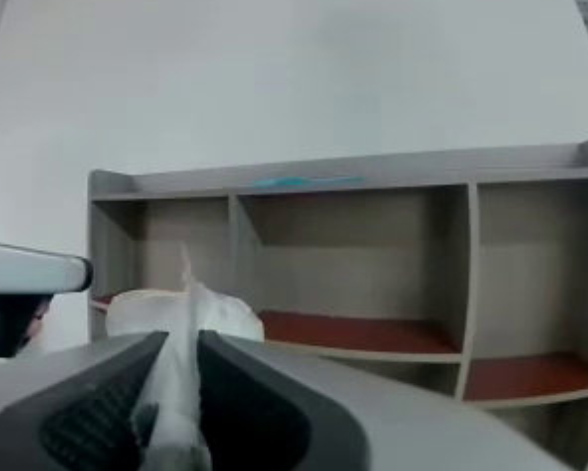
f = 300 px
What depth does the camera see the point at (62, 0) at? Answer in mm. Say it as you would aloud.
six hundred fifty millimetres
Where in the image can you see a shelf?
(430, 263)
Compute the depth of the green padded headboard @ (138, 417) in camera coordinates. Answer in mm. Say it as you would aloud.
not in frame
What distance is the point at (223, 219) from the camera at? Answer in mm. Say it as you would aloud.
five hundred sixty-eight millimetres
